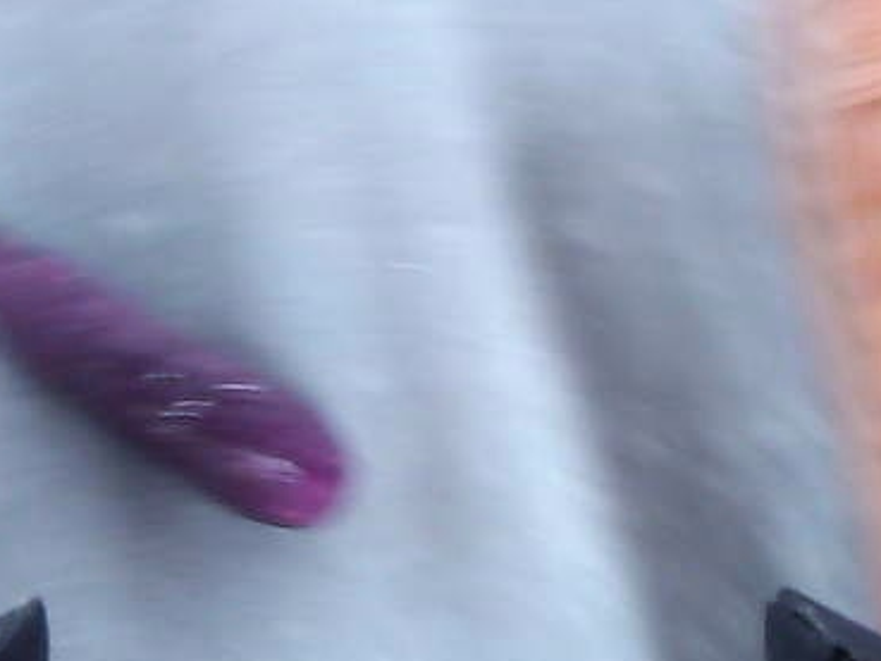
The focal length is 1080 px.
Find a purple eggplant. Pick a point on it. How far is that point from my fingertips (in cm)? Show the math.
Where the fingertips would meet: pixel (411, 631), depth: about 13.3 cm
Purple eggplant: pixel (220, 423), depth: about 31.5 cm
Forward = object depth - fingertip depth = 31.5 - 13.3 = 18.2 cm
Right of the fingertips: about -5.6 cm
Down from the fingertips: about -2.4 cm
Total distance = sqrt(forward^2 + right^2 + down^2) = sqrt(18.2^2 + (-5.6)^2 + (-2.4)^2) = 19.2 cm
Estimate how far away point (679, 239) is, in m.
0.437
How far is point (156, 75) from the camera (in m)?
0.404
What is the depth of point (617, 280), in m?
0.421
